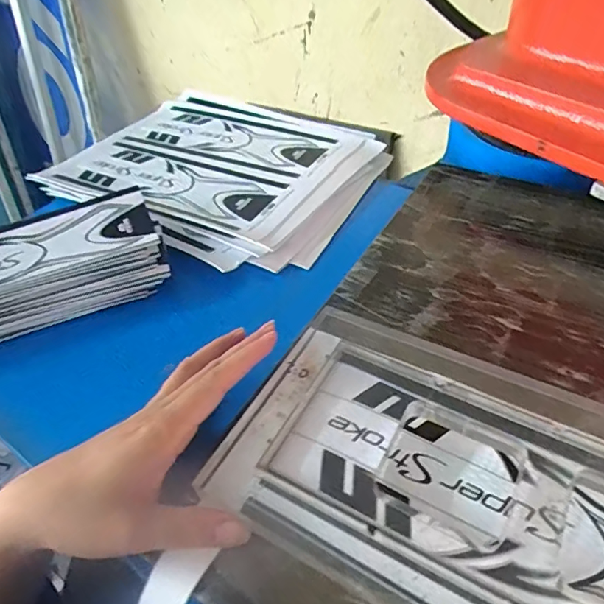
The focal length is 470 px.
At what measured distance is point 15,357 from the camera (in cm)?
40.8

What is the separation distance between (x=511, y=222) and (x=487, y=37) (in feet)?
1.049

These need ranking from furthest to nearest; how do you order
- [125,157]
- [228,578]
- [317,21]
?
1. [317,21]
2. [125,157]
3. [228,578]

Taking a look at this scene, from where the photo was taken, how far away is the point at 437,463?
27.0 cm

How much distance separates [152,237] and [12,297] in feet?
0.408

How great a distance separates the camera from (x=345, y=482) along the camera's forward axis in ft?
0.845

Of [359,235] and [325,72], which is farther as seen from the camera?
[325,72]

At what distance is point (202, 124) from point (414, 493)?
1.846 ft

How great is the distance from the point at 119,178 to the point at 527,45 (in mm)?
468

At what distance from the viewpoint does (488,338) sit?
339mm

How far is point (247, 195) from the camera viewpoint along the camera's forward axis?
504 millimetres

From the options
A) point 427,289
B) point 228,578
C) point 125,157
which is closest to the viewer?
point 228,578

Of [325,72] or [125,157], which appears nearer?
[125,157]

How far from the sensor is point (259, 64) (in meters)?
1.289

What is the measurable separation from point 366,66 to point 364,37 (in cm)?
6.0

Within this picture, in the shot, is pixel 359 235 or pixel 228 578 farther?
pixel 359 235

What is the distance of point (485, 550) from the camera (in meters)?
0.228

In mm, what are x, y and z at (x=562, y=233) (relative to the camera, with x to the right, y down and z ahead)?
(228, -60, 415)

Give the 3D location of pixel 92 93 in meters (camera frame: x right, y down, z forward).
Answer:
(-0.757, -0.752, 1.713)

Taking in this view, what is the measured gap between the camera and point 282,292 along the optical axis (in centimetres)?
43.5

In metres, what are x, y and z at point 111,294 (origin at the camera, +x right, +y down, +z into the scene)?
(-0.165, -0.007, 0.412)

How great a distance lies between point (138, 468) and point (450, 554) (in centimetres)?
16.3

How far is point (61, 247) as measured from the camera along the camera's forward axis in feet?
1.425
